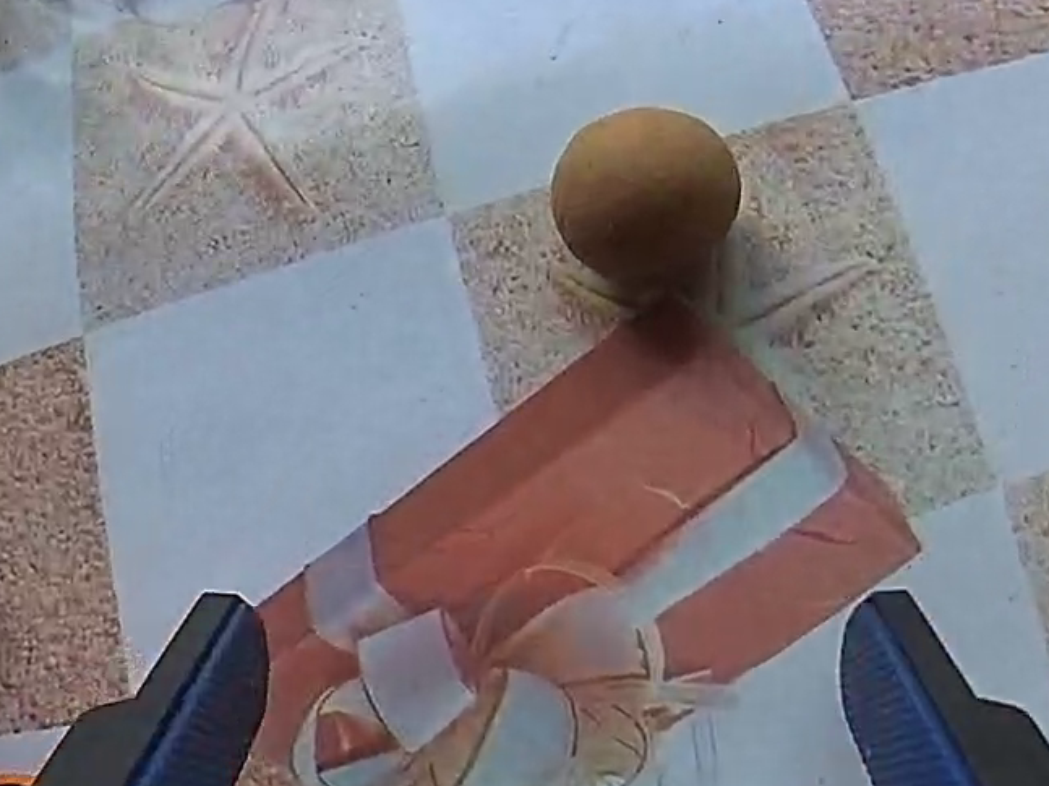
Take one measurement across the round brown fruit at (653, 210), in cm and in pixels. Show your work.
Real size ~ 2.5 cm
Edge pixels: (553, 176), (728, 236)
Apparent size = sqrt((728 - 553)**2 + (236 - 176)**2) = 185 px
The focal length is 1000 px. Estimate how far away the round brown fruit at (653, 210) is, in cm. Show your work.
Distance = focal length * real size / apparent size = 1000 * 2.5 / 185 = 13.5 cm
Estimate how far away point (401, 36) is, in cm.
16.4
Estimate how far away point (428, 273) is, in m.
0.151
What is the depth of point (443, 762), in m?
0.131
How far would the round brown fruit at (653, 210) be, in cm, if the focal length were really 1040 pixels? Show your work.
Distance = focal length * real size / apparent size = 1040 * 2.5 / 185 = 14.1 cm
